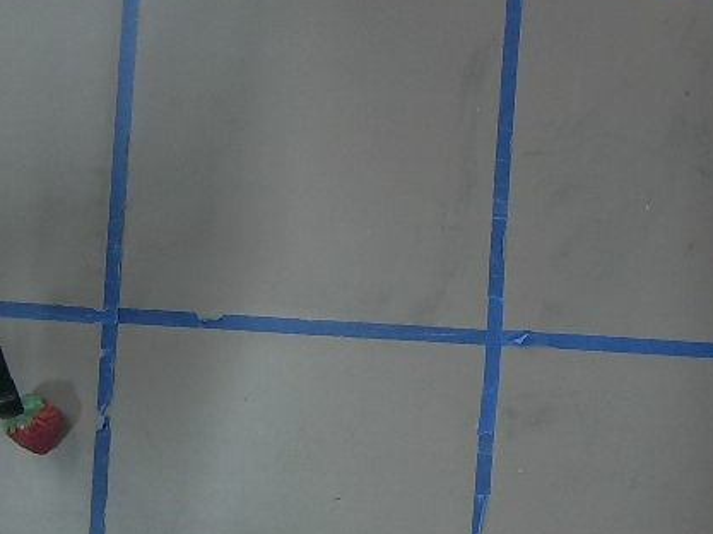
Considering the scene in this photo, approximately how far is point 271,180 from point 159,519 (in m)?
0.226

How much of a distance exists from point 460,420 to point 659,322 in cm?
14.2

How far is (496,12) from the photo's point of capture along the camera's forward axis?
20.17 inches

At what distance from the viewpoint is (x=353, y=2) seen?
51.7cm

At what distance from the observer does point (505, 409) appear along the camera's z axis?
0.498 meters

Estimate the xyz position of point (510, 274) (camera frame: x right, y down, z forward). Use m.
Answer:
(0.098, 0.005, 0.503)

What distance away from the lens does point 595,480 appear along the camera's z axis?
49.3 cm

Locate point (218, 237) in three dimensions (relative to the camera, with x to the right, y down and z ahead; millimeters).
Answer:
(-87, -19, 513)

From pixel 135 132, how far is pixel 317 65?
12.2 cm

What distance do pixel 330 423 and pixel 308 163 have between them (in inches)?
6.53

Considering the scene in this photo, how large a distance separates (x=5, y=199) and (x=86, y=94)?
0.083m

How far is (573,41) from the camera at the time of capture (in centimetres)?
50.9

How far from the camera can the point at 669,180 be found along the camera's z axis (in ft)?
1.644

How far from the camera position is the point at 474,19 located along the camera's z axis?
1.682ft

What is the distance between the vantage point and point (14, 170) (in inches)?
20.51

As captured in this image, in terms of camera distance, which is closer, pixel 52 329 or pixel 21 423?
pixel 21 423

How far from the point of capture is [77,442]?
0.509 m

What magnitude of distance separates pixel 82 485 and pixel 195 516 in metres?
0.074

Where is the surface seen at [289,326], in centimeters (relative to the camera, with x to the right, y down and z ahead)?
(-4.2, 3.8, 50.7)
